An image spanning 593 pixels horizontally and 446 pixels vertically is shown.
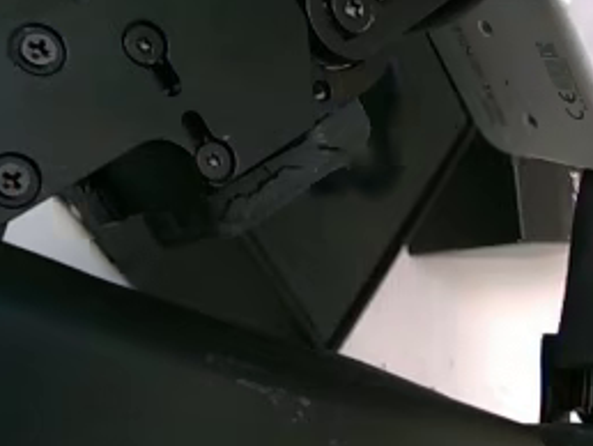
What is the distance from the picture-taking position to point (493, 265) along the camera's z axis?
313 mm

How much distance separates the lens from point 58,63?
80 mm

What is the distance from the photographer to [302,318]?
0.582 ft

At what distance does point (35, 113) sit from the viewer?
7.9 centimetres

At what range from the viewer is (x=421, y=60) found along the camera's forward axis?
0.717 feet

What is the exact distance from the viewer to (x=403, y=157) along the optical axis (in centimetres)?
20.8

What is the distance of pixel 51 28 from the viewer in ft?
0.261

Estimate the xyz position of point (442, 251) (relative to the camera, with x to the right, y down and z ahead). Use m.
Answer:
(0.044, 0.009, 0.268)

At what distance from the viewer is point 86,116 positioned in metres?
0.081

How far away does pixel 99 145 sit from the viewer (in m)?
0.082
